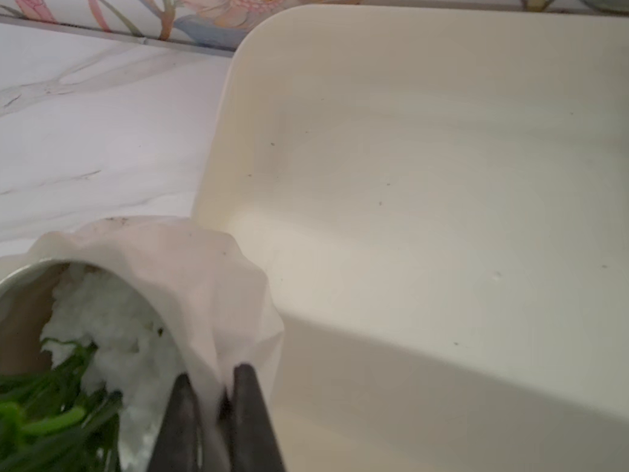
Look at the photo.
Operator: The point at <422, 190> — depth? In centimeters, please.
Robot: 30.6 centimeters
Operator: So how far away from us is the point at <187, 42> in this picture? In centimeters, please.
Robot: 35.7 centimeters
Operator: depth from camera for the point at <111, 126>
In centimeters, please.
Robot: 32.6 centimeters
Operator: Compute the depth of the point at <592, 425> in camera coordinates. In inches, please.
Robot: 11.2 inches
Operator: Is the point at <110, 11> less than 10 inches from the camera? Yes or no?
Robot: no
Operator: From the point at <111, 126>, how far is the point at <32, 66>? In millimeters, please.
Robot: 124 millimeters
